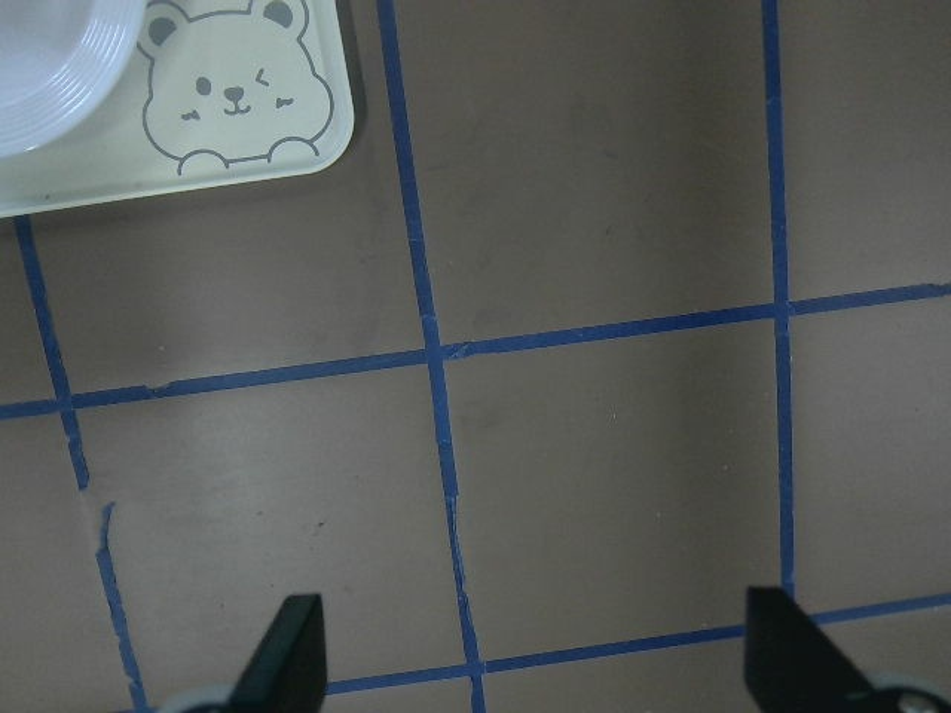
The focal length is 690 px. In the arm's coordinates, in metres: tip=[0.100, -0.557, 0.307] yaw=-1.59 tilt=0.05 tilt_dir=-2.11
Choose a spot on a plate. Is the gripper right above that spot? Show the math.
Plate: at (64, 51)
Where the gripper would land: (475, 379)
Error right in the picture ~ -0.235 m
Error up in the picture ~ 0.206 m
Picture right, in the arm's axes = (cos(yaw), sin(yaw)) = (cos(-1.59), sin(-1.59)) = (-0.019, -1.000)
Picture up, in the arm's axes = (-sin(yaw), cos(yaw)) = (1.000, -0.019)
Move = error right * picture right + error up * picture up = -0.235 * (-0.019, -1.000) + 0.206 * (1.000, -0.019) = (0.210, 0.231) m
Target = tip + move = (0.100, -0.557) + (0.210, 0.231) = (0.310, -0.326) m
Length of the move = sqrt(0.210**2 + 0.231**2) = 0.312 m
Lined up (within 0.02 m)? 0.312 >= 0.02, so no
